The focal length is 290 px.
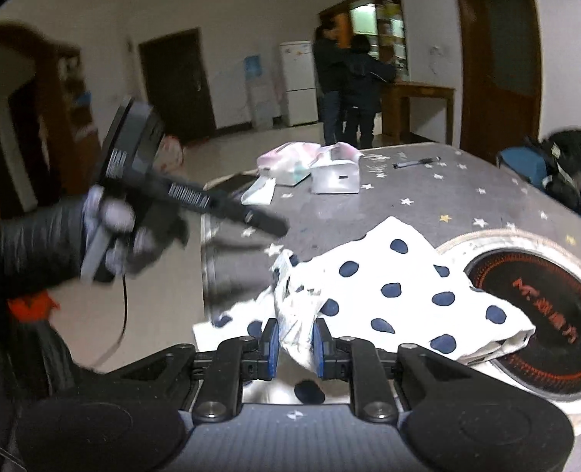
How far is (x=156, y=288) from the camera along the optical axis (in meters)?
1.407

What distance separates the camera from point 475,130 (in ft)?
6.821

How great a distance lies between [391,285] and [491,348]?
0.115 metres

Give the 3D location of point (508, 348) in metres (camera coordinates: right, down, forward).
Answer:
(0.207, 0.103, 0.195)

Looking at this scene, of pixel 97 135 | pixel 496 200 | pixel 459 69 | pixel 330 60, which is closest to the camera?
pixel 496 200

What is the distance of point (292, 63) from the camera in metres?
3.753

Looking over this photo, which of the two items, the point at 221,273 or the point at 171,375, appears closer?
the point at 171,375

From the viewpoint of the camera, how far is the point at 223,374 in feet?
0.218

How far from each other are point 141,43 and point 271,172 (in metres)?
4.633

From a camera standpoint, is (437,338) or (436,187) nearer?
(437,338)

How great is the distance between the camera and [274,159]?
1.790ft

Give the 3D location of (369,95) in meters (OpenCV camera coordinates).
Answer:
(0.712, -1.289, 2.302)

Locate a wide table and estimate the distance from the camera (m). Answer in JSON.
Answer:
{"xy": [468, 191], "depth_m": 0.473}

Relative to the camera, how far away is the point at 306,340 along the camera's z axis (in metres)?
0.135

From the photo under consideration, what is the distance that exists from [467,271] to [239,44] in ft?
15.640

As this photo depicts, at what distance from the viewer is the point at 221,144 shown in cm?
395.6

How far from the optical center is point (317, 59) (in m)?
2.598

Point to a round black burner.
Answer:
(541, 298)

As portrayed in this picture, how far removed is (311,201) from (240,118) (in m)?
4.401
